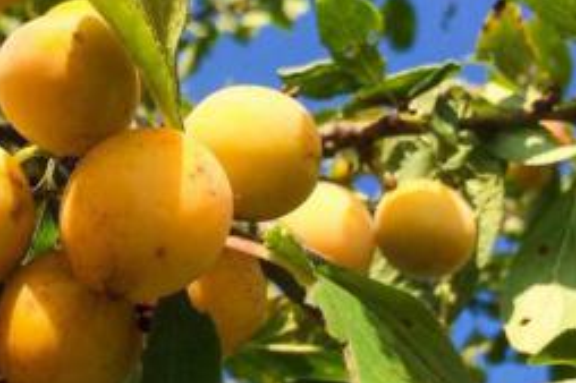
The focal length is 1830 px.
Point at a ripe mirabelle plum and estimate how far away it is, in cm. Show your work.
Pixel: (146, 214)
Edges: (82, 282), (205, 148)
Apparent size = √((205 - 82)² + (282 - 148)²) = 182 px
Actual size ≈ 3.0 cm
Distance from the camera = focal length × actual size / apparent size = 1830 × 3.0 / 182 = 30.2 cm
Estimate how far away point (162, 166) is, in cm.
29.7
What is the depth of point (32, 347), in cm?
31.2
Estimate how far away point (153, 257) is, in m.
0.298
